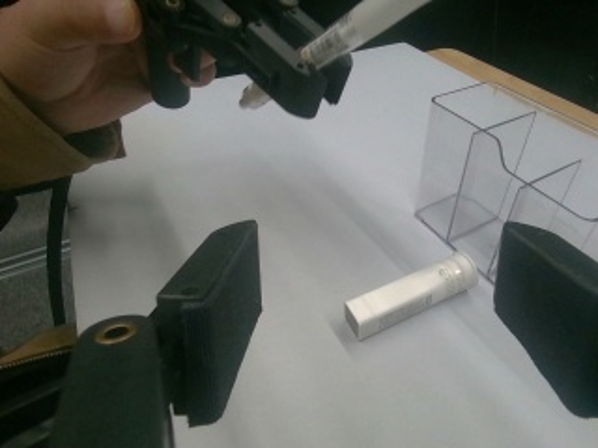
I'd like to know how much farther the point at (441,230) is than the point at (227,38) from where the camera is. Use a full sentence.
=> With the point at (227,38) set to zero depth, the point at (441,230) sits at 5.3 inches.
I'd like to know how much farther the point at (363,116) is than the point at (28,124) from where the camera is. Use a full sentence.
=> With the point at (28,124) set to zero depth, the point at (363,116) sits at 7.9 inches.
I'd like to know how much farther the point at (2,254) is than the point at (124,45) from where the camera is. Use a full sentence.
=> With the point at (124,45) set to zero depth, the point at (2,254) sits at 43.8 inches.
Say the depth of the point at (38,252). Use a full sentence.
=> The camera sees the point at (38,252) at a depth of 54.1 inches.
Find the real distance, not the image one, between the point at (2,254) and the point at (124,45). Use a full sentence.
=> Measured in 3D, the distance from the point at (2,254) to the point at (124,45) is 55.3 inches.
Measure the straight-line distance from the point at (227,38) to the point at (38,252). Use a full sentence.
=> From the point at (227,38) to the point at (38,252) it is 57.3 inches.
